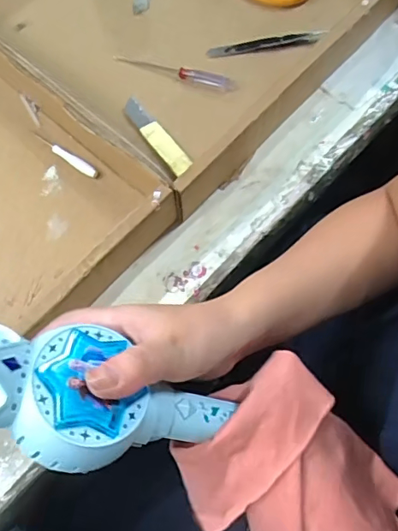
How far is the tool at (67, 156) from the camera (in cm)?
47.1
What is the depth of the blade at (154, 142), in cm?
47.3
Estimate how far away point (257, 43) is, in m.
0.493
